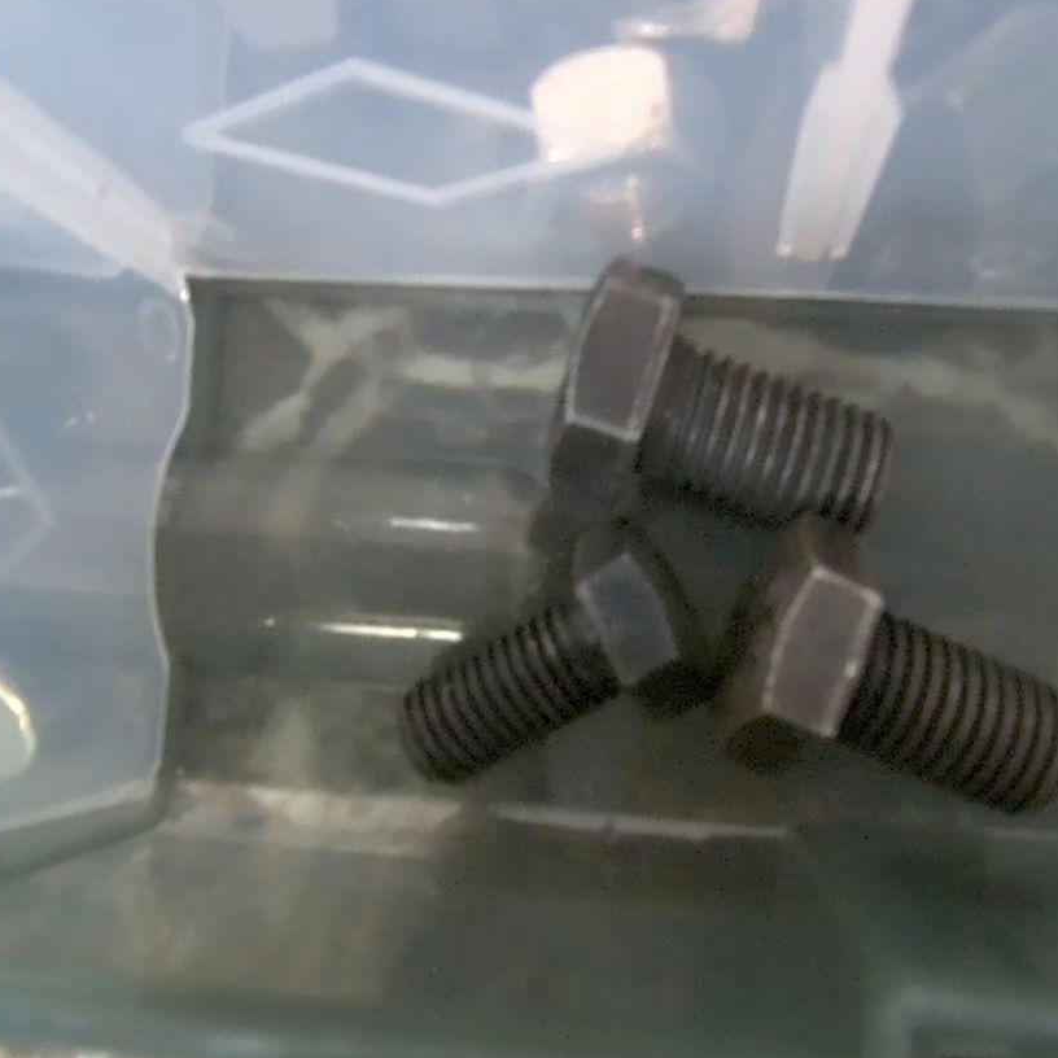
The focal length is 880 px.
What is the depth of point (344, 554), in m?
0.105
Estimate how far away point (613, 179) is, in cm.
7.6
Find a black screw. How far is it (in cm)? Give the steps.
Pixel: (682, 418)
Opposite edges: (569, 376), (889, 462)
Size in pixels = sqrt((889 - 569)^2 + (462 - 376)^2) = 331 px
Actual size ≈ 3.3 cm
Distance from the camera = focal length * actual size / size in pixels = 880 * 3.3 / 331 = 8.8 cm
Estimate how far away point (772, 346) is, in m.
0.102
